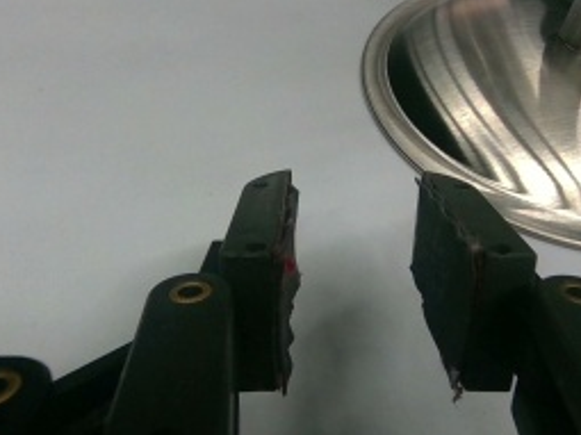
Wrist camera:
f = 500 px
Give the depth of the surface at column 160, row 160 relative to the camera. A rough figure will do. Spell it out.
one hundred fifty-five millimetres
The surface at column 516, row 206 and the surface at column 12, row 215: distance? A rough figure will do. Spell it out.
one hundred forty-four millimetres
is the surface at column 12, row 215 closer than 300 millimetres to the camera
yes
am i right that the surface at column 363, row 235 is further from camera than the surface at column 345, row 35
no
